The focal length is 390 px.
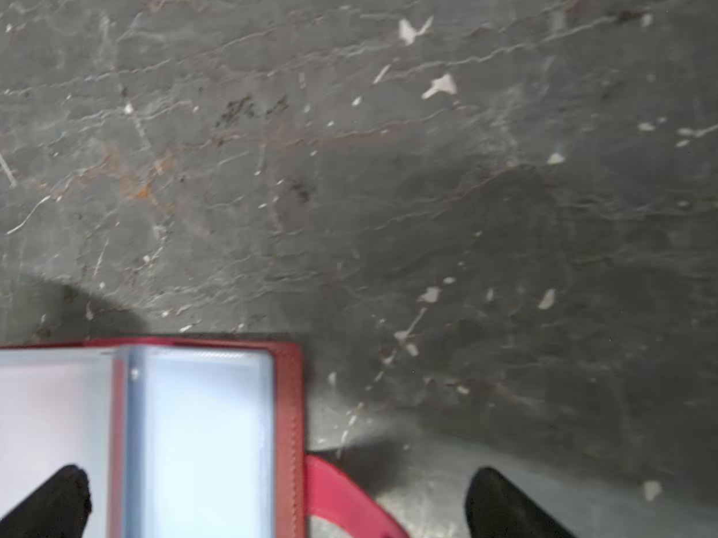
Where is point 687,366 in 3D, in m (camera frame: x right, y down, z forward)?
(0.099, 0.028, 0.145)

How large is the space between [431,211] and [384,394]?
0.219ft

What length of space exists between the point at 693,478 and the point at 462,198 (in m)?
0.106

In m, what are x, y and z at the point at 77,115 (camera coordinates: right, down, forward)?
(-0.140, -0.072, 0.168)

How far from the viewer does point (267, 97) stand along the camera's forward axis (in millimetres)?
159

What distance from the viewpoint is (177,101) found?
163mm

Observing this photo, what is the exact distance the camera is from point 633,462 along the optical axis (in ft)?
0.477

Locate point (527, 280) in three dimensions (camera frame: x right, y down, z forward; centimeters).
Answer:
(5.6, 0.4, 14.9)

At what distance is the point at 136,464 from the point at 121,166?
0.126 metres

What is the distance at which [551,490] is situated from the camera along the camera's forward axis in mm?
147

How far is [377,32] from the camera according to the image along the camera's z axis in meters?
0.156

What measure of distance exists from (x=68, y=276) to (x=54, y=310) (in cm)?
1.8

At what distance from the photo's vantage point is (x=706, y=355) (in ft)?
0.475

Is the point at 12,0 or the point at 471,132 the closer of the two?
the point at 471,132

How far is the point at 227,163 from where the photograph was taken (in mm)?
160

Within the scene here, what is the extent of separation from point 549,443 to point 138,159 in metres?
0.195

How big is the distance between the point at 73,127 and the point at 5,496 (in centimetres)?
15.5

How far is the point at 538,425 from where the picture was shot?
0.148 m

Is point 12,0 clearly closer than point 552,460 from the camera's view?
No

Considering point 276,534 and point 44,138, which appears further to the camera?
point 44,138

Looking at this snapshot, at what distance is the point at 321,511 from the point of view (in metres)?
0.151
